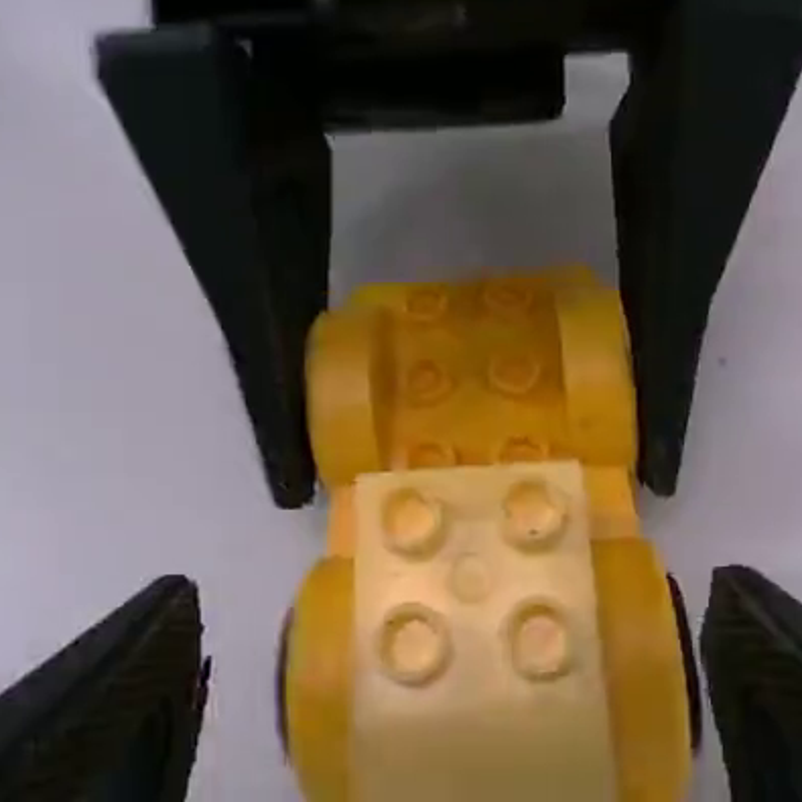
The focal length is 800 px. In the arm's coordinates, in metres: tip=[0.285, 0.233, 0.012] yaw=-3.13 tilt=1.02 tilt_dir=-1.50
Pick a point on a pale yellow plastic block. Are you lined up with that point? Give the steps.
Pale yellow plastic block: at (478, 648)
Spot straight below the gripper: (467, 638)
Offset right in the image ≈ 0.001 m
Offset up in the image ≈ -0.001 m
Image right, in the arm's axes = (cos(yaw), sin(yaw)) = (cos(-3.13), sin(-3.13)) = (-1.000, -0.012)
Image up, in the arm's axes = (-sin(yaw), cos(yaw)) = (0.012, -1.000)
Move = offset right × image right + offset up × image up = 0.001 × (-1.000, -0.012) + (-0.001) × (0.012, -1.000) = (-0.001, 0.001) m
Target = tip + move = (0.285, 0.233) + (-0.001, 0.001) = (0.284, 0.234) m
Distance to move = √((-0.001)² + 0.001²) = 0.001 m
Lined up (within 0.02 m)? 0.001 < 0.02, so yes
